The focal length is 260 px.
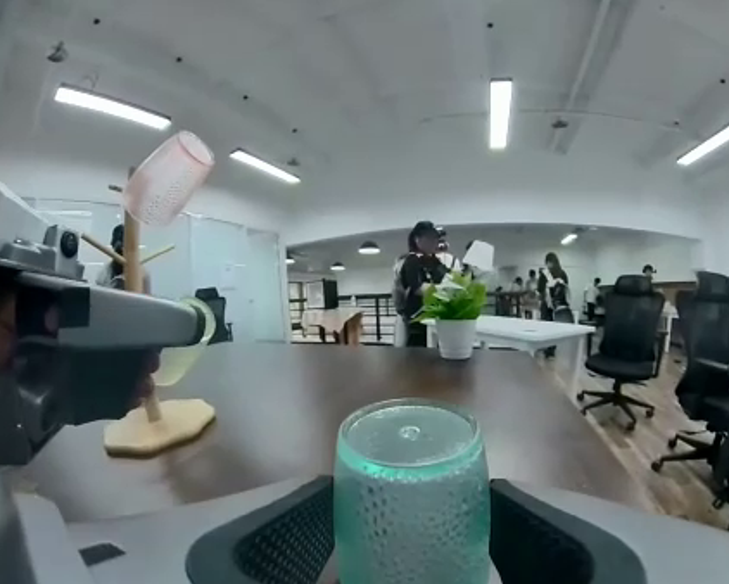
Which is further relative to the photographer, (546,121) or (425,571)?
(546,121)

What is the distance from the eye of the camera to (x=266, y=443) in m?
0.257

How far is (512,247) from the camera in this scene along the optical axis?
4.962 m

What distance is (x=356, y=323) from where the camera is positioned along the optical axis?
4373 millimetres

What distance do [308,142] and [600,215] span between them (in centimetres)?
490.0

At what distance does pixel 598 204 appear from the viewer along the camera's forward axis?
3.260 metres

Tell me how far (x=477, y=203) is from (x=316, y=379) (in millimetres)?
4405

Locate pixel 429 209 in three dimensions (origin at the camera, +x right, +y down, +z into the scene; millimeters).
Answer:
(1065, -1434, 4415)

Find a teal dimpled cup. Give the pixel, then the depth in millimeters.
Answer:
(410, 520), 59 millimeters

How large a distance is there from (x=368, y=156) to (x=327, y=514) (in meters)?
5.244

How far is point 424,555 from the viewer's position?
56 mm

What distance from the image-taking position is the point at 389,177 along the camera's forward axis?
15.080ft

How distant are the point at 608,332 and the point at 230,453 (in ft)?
7.885

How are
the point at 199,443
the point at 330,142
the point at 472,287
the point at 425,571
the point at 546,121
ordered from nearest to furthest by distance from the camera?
the point at 425,571 < the point at 199,443 < the point at 472,287 < the point at 546,121 < the point at 330,142

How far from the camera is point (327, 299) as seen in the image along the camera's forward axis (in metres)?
4.035

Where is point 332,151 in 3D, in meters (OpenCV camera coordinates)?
(-0.603, -2.453, 4.524)

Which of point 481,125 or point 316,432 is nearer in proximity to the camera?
point 316,432

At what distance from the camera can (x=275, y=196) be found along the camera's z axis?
5290 millimetres
